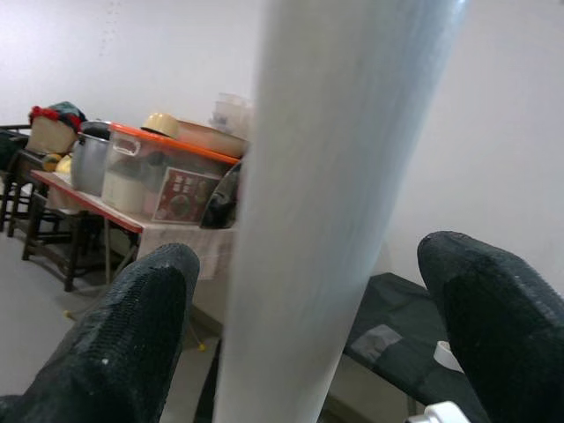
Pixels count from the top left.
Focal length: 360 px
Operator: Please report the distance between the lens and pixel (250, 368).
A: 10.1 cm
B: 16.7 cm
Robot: A
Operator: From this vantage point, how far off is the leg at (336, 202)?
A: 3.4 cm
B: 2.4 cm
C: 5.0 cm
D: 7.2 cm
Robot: D
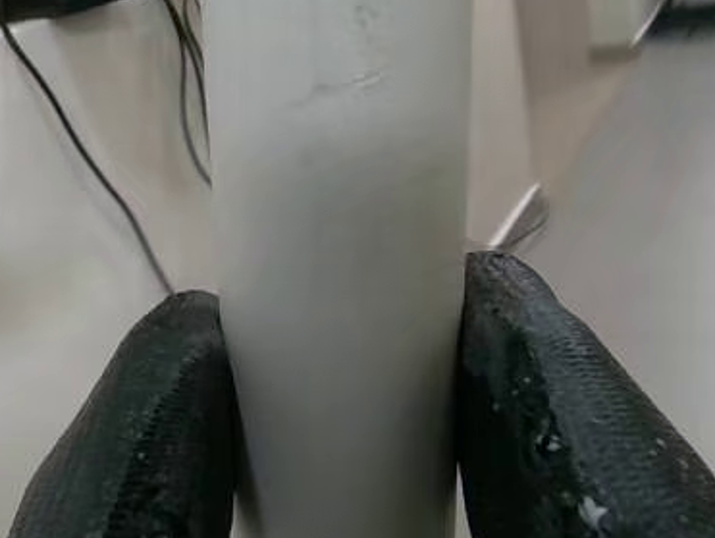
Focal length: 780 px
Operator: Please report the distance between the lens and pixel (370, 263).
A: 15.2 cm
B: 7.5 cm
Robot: B
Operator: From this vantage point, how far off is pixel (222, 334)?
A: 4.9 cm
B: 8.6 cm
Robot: B
